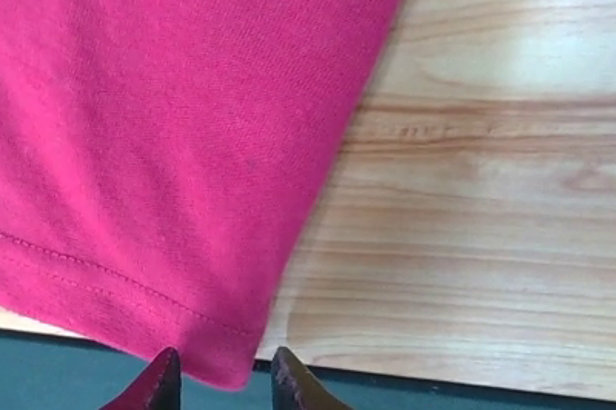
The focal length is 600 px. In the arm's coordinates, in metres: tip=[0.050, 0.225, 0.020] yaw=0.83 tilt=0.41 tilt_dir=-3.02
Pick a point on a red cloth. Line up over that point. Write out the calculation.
Red cloth: at (82, 122)
Spot straight below the gripper: (234, 358)
Error right in the image ≈ -0.035 m
Error up in the image ≈ 0.057 m
Image right, in the arm's axes = (cos(yaw), sin(yaw)) = (cos(0.83), sin(0.83)) = (0.675, 0.738)
Image up, in the arm's axes = (-sin(yaw), cos(yaw)) = (-0.738, 0.675)
Move = error right × image right + error up × image up = -0.035 × (0.675, 0.738) + 0.057 × (-0.738, 0.675) = (-0.066, 0.013) m
New position = tip + move = (0.050, 0.225) + (-0.066, 0.013) = (-0.016, 0.238) m
Length of the move = √((-0.066)² + 0.013²) = 0.067 m
Already lined up (within 0.02 m)? 0.067 ≥ 0.02, so no
